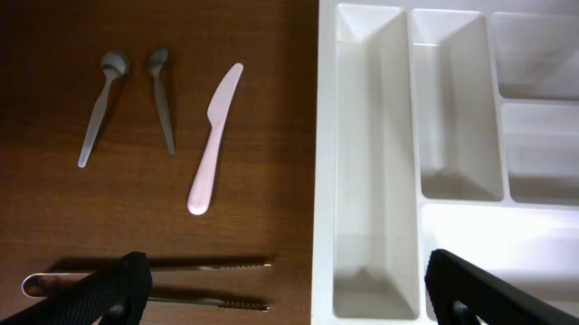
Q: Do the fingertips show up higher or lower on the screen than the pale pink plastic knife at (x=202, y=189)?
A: lower
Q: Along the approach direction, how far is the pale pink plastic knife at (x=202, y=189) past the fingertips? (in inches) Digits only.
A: 7.4
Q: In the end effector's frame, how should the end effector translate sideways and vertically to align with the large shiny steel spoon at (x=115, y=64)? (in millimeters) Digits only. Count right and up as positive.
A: (-193, 29)
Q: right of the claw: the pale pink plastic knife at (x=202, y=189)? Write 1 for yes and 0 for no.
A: 0
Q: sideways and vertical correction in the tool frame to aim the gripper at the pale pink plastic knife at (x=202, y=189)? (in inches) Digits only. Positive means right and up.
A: (-3.5, -3.3)
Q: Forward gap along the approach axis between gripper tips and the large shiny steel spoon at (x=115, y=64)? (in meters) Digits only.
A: 0.267
